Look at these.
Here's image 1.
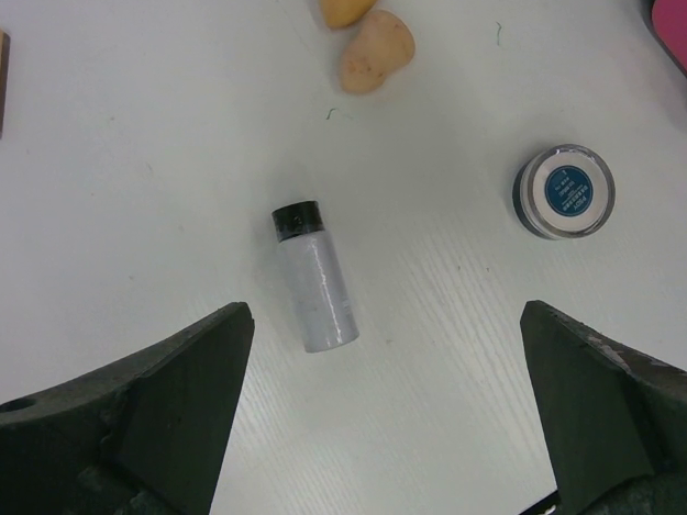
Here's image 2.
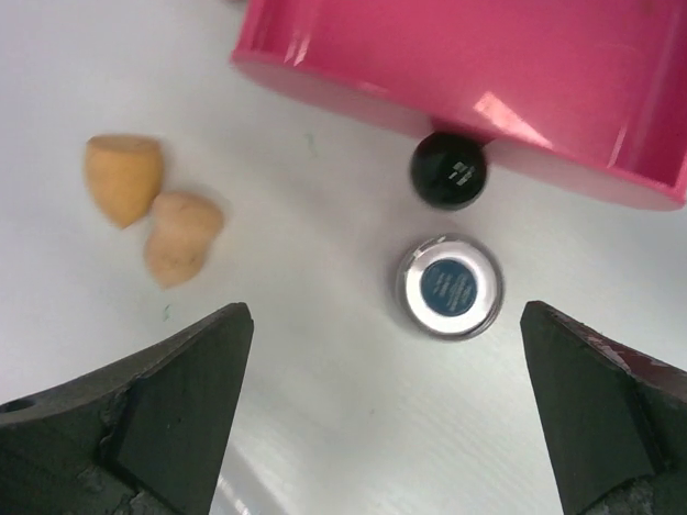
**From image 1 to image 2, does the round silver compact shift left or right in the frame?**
left

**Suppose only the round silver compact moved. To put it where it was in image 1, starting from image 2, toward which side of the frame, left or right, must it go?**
right

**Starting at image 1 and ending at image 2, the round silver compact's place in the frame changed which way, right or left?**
left

